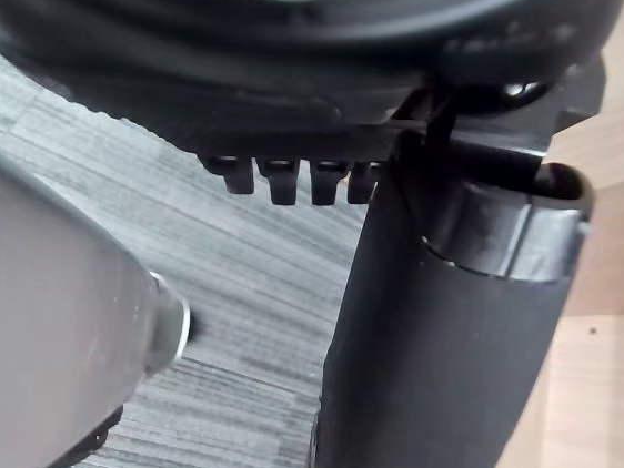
Question: Give the depth of the spot at (278, 163) relative to the camera. Use a full sentence.
Answer: From where the picture was taken, the spot at (278, 163) is about 4.7 inches away.

Question: Is the distance from the camera to the spot at (118, 226) smaller than the distance from the camera to the spot at (597, 131)? Return a boolean.
Answer: false

Question: I'm trying to figure out if the spot at (313, 317) or the spot at (120, 311) is closer to the camera. Which? Use a full sentence.
Answer: Of the spot at (313, 317) and the spot at (120, 311), the shallower in depth is the spot at (120, 311).

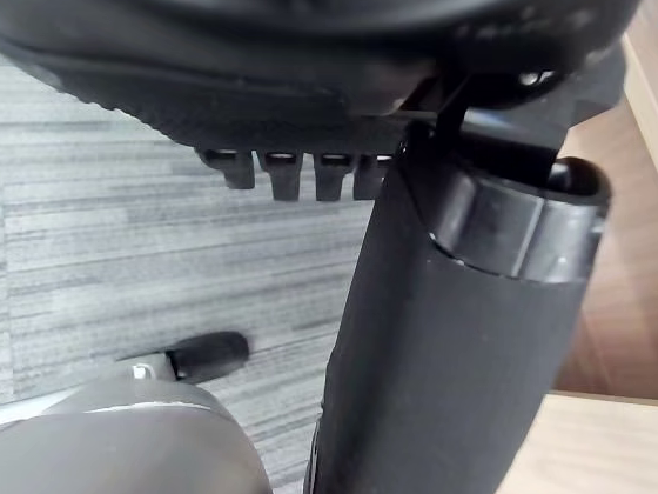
Question: Give the depth of the spot at (84, 186) relative to the camera. Use a full sentence.
Answer: From where the picture was taken, the spot at (84, 186) is about 22.1 inches away.

Question: Is the distance from the camera to the spot at (44, 151) smaller than the distance from the camera to the spot at (6, 381)? Return a boolean.
Answer: false

Question: I'm trying to figure out if the spot at (393, 395) or the spot at (319, 339) is closer to the camera. Which? Use a full sentence.
Answer: Of the spot at (393, 395) and the spot at (319, 339), the shallower in depth is the spot at (393, 395).

